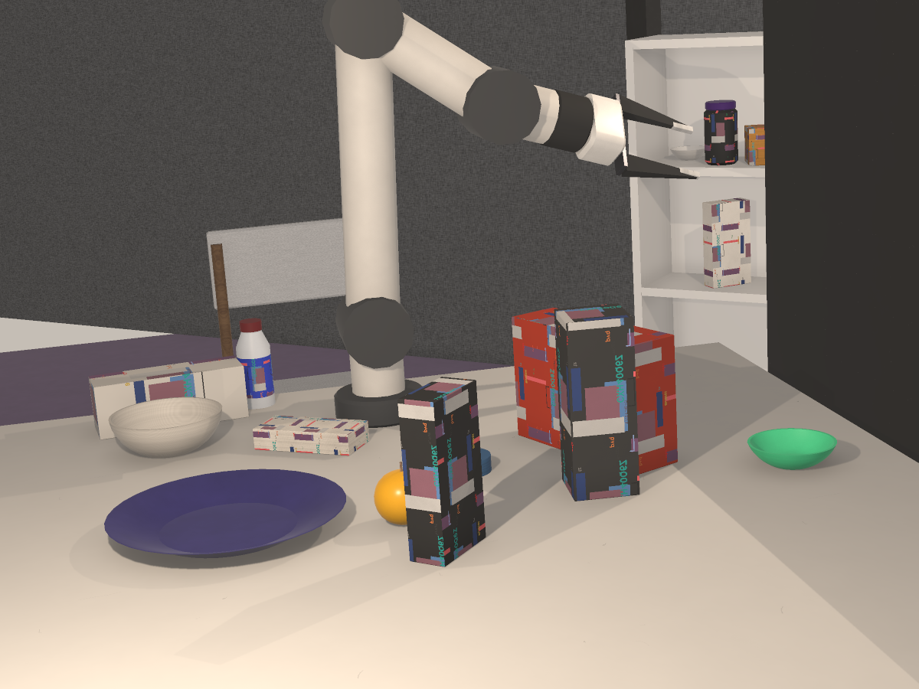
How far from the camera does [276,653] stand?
1298 mm

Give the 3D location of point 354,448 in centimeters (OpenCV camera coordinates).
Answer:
(-12.8, 12.7, 183.2)

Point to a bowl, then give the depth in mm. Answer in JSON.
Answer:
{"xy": [792, 447], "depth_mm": 1721}

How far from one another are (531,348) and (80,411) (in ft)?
12.314

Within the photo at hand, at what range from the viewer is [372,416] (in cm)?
191.7

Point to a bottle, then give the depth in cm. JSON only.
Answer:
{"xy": [256, 364], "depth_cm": 203.1}

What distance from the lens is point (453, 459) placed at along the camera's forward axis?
1461mm

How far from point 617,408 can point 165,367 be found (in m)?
0.701

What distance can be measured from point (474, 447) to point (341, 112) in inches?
22.24

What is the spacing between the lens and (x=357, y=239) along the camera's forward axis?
1.891 meters

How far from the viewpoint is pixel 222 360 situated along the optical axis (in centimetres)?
202.5

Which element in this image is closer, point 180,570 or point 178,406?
point 180,570

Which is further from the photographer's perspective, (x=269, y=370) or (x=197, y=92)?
(x=197, y=92)

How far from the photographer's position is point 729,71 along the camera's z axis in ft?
9.934

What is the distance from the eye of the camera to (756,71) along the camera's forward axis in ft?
9.839

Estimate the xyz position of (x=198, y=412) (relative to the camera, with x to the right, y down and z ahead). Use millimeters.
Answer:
(-337, 88, 1933)

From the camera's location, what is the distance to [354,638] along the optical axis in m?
1.318

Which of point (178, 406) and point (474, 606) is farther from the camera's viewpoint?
point (178, 406)

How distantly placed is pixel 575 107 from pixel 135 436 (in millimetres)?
680
